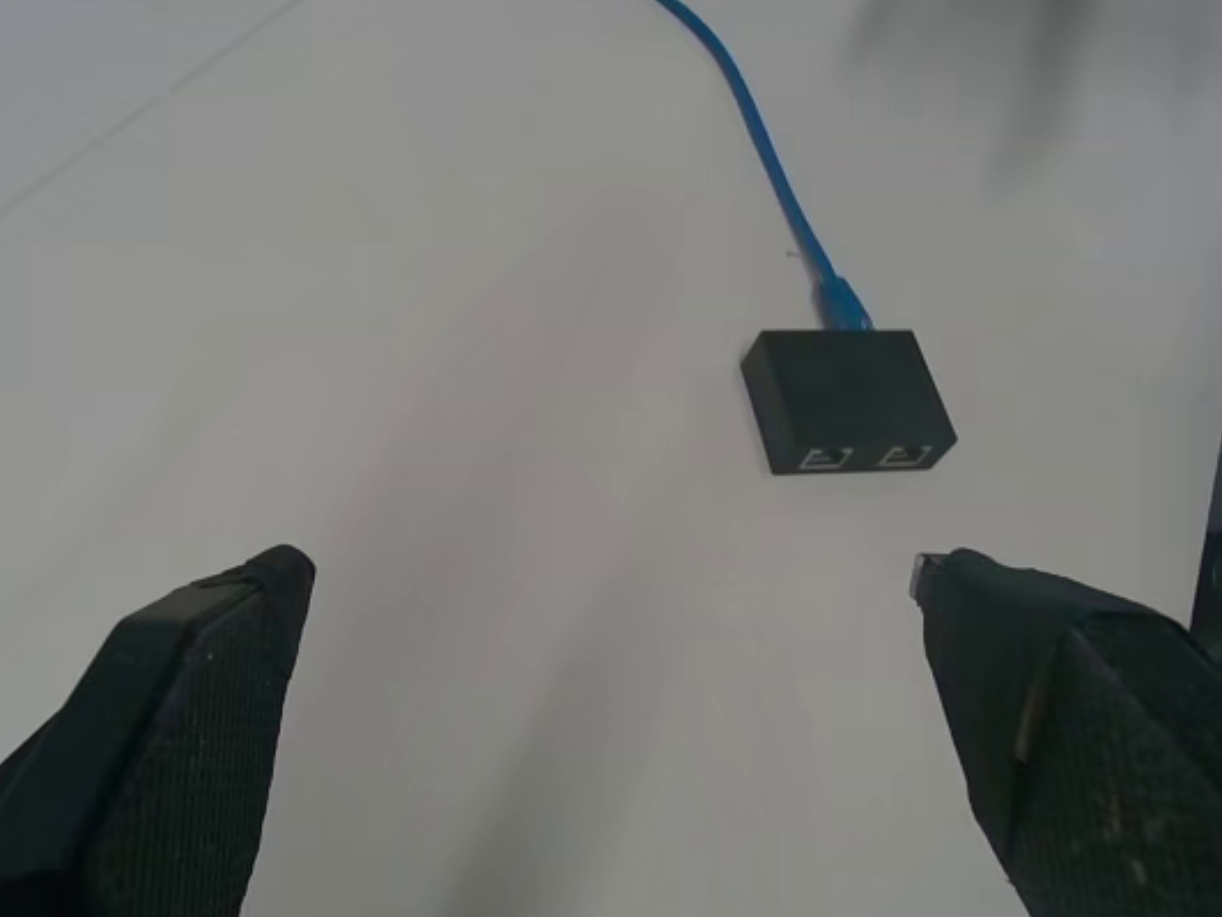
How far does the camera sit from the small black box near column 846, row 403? About 26.1 centimetres
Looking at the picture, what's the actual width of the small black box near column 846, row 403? About 5.5 centimetres
